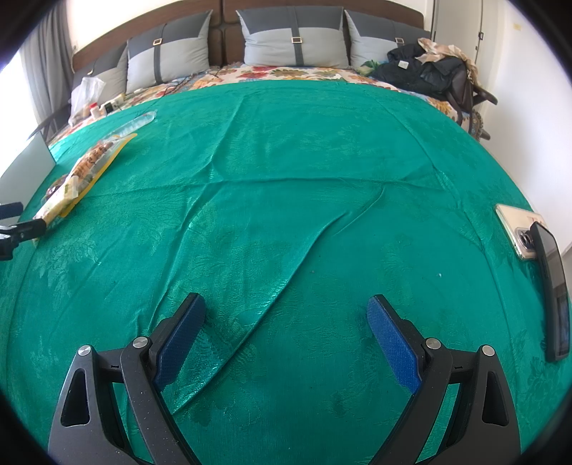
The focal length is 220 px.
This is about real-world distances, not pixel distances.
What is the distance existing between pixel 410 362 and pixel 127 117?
1.902 ft

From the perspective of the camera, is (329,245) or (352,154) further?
(352,154)

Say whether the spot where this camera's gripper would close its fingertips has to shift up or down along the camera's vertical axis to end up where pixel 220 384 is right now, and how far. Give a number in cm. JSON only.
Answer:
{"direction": "down", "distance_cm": 3.7}

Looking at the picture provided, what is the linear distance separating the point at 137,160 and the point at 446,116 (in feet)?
1.92

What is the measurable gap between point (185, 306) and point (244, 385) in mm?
49

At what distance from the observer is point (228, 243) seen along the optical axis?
14.1cm

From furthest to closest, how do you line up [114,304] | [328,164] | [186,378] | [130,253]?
[328,164] > [130,253] > [114,304] > [186,378]

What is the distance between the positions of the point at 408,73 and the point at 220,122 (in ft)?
3.39

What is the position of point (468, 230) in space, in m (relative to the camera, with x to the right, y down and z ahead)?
(0.165, -0.006, 0.144)

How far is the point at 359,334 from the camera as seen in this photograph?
0.10 m

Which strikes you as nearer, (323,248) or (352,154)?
(323,248)

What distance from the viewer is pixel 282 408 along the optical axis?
0.08 meters

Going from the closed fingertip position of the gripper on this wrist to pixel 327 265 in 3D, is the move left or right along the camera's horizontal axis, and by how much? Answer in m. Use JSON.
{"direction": "right", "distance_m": 0.025}

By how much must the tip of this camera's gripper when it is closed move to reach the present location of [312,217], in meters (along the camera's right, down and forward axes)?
(0.020, -0.050, 0.023)

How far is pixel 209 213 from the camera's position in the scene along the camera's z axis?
0.516 feet

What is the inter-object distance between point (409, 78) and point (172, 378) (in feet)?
3.97

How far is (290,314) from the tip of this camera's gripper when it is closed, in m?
0.02

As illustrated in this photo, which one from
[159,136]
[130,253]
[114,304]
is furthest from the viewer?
[159,136]

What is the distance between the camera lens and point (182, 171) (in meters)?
0.19

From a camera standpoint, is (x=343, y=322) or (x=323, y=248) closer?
(x=343, y=322)

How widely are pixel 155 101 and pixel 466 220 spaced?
0.62m

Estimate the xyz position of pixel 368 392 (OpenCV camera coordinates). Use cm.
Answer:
(4.3, 7.8, 8.5)

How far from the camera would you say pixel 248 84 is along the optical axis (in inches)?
15.33

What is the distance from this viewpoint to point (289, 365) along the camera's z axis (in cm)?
9.6

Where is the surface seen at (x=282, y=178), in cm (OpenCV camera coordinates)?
(0.0, -4.9, 17.9)

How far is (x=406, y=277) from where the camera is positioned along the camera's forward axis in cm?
12.2

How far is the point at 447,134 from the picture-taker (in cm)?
26.6
